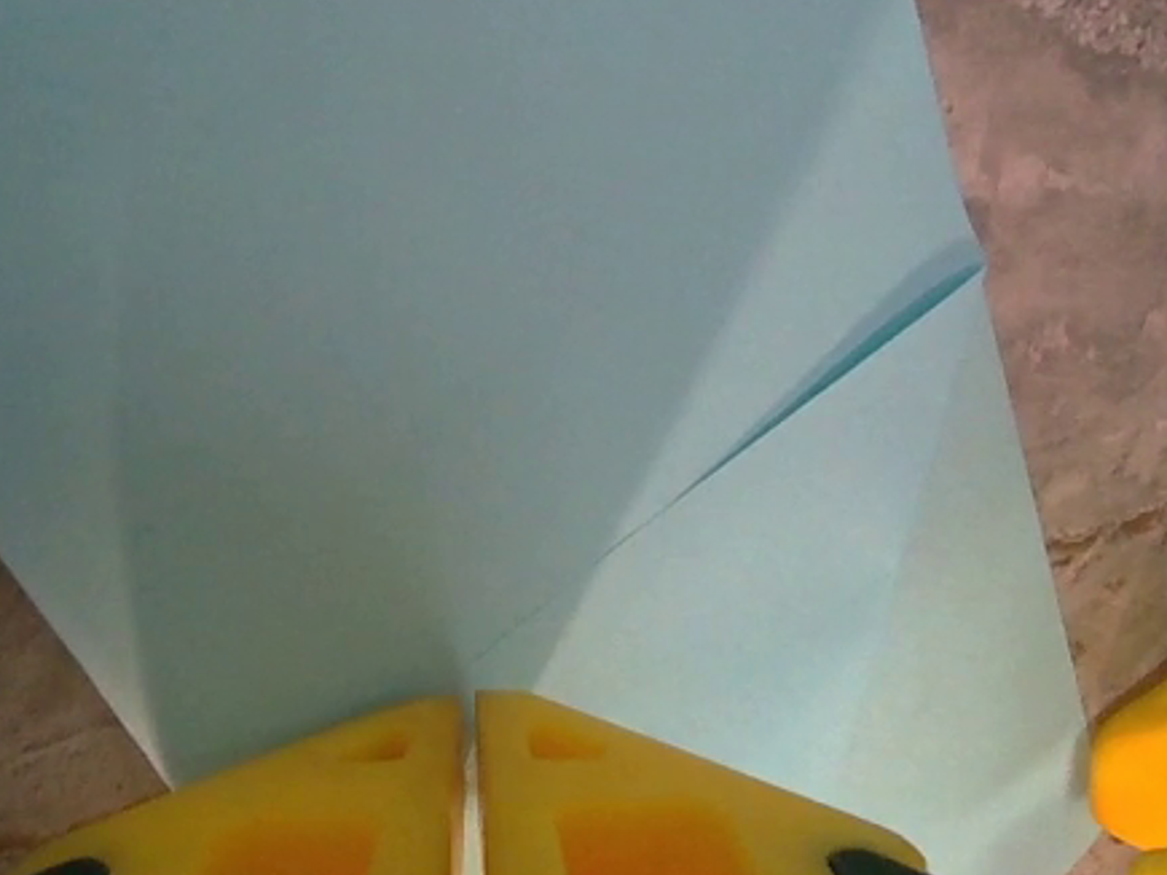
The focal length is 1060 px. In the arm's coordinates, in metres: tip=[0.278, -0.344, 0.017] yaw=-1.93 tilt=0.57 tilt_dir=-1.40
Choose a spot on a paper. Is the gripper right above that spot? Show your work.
Paper: at (379, 191)
Spot straight below the gripper: (451, 741)
Error right in the picture ~ -0.007 m
Error up in the picture ~ 0.050 m
Picture right, in the arm's axes = (cos(yaw), sin(yaw)) = (cos(-1.93), sin(-1.93)) = (-0.352, -0.936)
Picture up, in the arm's axes = (-sin(yaw), cos(yaw)) = (0.936, -0.352)
Move = error right * picture right + error up * picture up = -0.007 * (-0.352, -0.936) + 0.050 * (0.936, -0.352) = (0.049, -0.011) m
New position = tip + move = (0.278, -0.344) + (0.049, -0.011) = (0.327, -0.355) m
Length of the move = sqrt(0.049**2 + (-0.011)**2) = 0.050 m
Lined up (within 0.02 m)? 0.050 >= 0.02, so no
